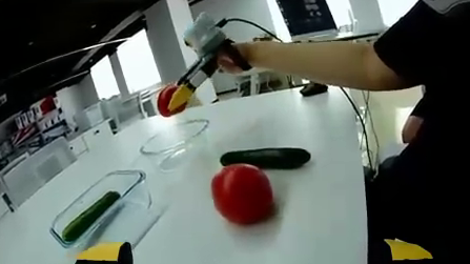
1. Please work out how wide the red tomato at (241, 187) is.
6.8 centimeters
